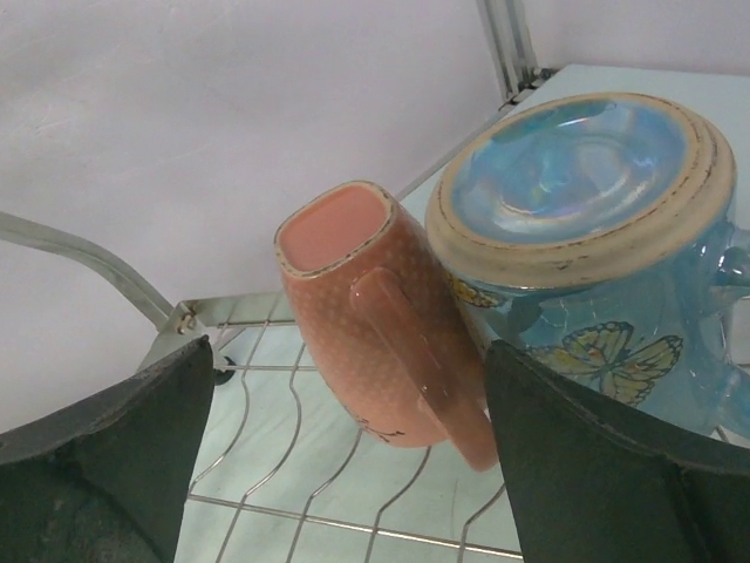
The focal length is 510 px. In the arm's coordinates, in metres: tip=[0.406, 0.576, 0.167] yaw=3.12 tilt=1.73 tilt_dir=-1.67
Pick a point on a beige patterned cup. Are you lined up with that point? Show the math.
Beige patterned cup: pixel (391, 348)
Where the gripper would land, going straight down: (458, 496)
Error right in the picture ≈ 0.004 m
Error up in the picture ≈ 0.016 m
Picture right, in the arm's axes = (cos(yaw), sin(yaw)) = (cos(3.12), sin(3.12)) = (-1.000, 0.022)
Picture up, in the arm's axes = (-sin(yaw), cos(yaw)) = (-0.022, -1.000)
Move = error right × picture right + error up × picture up = 0.004 × (-1.000, 0.022) + 0.016 × (-0.022, -1.000) = (-0.004, -0.016) m
New position = tip + move = (0.406, 0.576) + (-0.004, -0.016) = (0.402, 0.560) m
Length of the move = √((-0.004)² + (-0.016)²) = 0.016 m
Lined up (within 0.02 m)? 0.016 < 0.02, so yes
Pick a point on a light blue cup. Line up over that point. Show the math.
Light blue cup: pixel (602, 263)
Where the gripper would land, going straight down: (458, 496)
Error right in the picture ≈ 0.071 m
Error up in the picture ≈ -0.007 m, ignoring height (the point only appears above the landing spot because of the viewpoint)
Picture right, in the arm's axes = (cos(yaw), sin(yaw)) = (cos(3.12), sin(3.12)) = (-1.000, 0.022)
Picture up, in the arm's axes = (-sin(yaw), cos(yaw)) = (-0.022, -1.000)
Move = error right × picture right + error up × picture up = 0.071 × (-1.000, 0.022) + (-0.007) × (-0.022, -1.000) = (-0.071, 0.009) m
New position = tip + move = (0.406, 0.576) + (-0.071, 0.009) = (0.335, 0.585) m
Length of the move = √((-0.071)² + 0.009²) = 0.072 m
Lined up before the move (within 0.02 m)? 0.072 ≥ 0.02, so no
